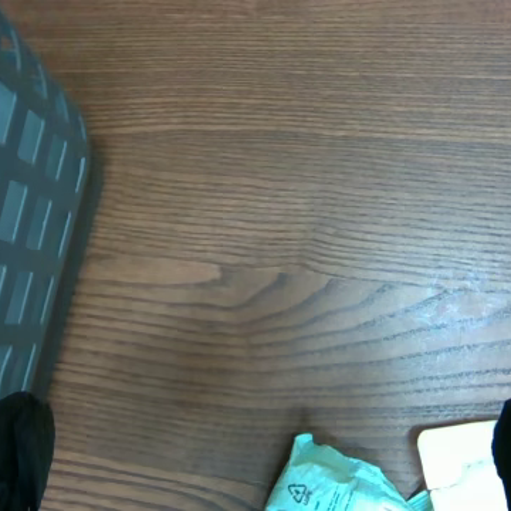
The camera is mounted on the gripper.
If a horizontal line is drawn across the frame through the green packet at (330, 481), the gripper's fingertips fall above it.
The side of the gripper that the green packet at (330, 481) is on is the right.
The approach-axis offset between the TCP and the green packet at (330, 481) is 8.8cm.
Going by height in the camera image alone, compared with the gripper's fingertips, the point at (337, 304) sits higher.
